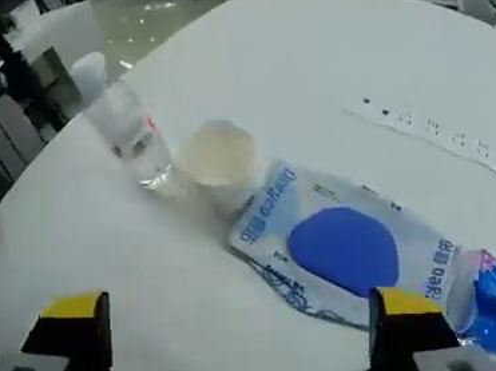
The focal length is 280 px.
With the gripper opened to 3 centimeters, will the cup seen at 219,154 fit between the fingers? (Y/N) N
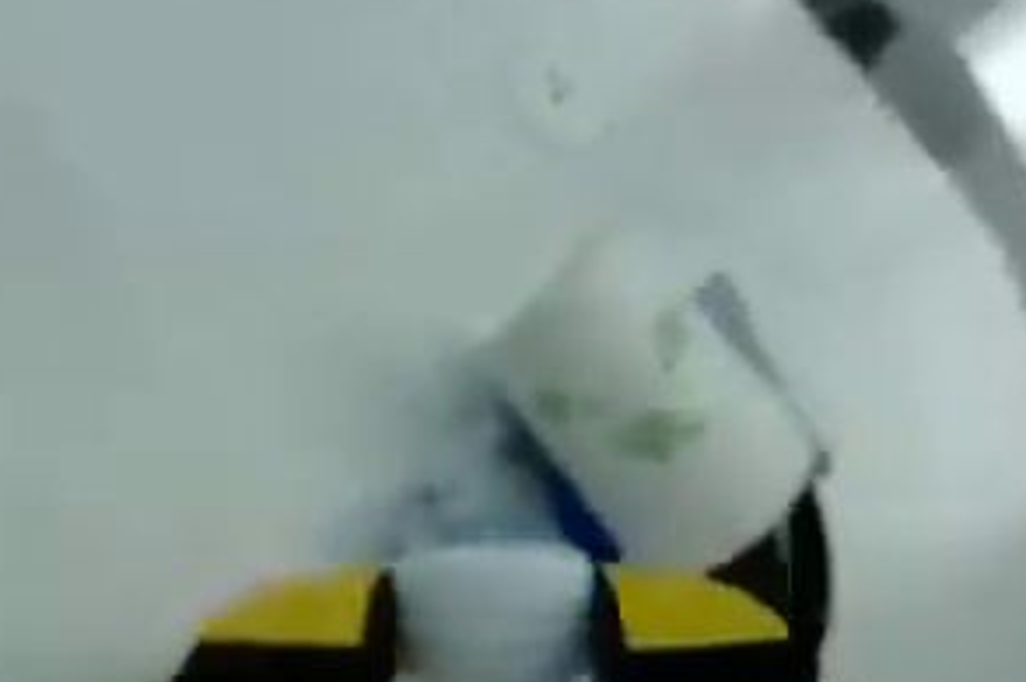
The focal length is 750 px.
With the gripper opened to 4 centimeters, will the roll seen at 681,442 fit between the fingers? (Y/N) N
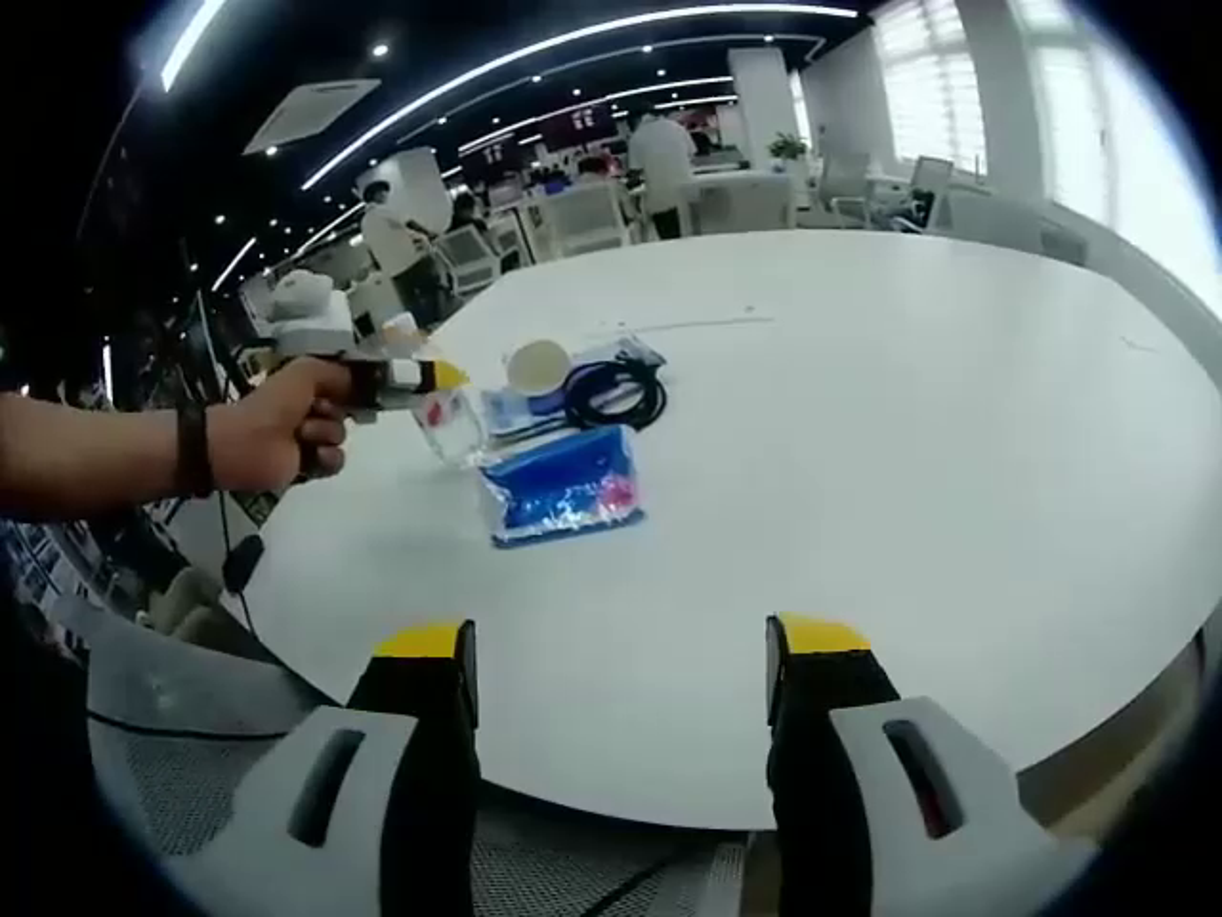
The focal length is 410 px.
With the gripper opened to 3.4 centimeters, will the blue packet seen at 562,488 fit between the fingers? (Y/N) N
